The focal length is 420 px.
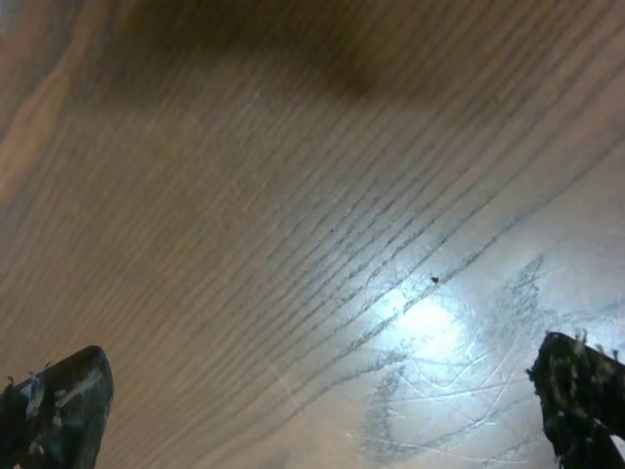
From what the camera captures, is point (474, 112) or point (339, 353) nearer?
point (474, 112)

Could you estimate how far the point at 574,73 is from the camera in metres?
0.15

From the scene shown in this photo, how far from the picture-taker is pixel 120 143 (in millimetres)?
177

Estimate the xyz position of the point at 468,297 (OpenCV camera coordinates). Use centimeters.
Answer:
(6.5, 2.7, 17.8)

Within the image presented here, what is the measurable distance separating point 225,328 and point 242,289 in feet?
0.07

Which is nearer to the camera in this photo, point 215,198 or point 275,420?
point 215,198

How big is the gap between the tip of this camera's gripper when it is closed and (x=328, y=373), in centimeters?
10.8

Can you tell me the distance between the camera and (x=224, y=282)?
191mm

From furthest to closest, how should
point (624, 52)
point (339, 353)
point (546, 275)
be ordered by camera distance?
1. point (339, 353)
2. point (546, 275)
3. point (624, 52)

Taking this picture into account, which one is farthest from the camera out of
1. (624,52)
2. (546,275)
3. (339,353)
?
(339,353)

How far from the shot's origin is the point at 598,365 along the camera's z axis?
8.0cm

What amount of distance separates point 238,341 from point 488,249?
0.390 feet

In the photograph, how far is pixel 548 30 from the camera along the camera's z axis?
0.470ft

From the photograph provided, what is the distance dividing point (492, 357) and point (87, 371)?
16.1cm

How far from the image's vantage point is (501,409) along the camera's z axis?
19.3 centimetres

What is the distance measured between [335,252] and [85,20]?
13.5 centimetres

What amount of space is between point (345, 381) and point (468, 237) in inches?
3.44

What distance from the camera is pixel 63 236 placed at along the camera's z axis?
0.638 ft

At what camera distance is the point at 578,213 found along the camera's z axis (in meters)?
0.16

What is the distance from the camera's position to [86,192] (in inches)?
7.31

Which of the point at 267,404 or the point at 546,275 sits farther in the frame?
the point at 267,404

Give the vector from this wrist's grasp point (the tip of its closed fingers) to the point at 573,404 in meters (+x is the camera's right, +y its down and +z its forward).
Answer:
(0.052, -0.001, -0.012)

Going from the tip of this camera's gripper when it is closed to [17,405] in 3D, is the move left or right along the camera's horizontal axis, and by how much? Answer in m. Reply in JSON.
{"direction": "left", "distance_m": 0.048}

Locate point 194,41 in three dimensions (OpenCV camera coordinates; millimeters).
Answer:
(-45, -74, 160)

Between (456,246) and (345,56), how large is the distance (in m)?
0.09

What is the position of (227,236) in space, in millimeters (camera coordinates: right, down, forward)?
(-37, 1, 183)

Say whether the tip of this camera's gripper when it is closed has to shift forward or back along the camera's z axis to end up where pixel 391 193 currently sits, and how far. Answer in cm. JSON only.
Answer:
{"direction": "forward", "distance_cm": 7.3}
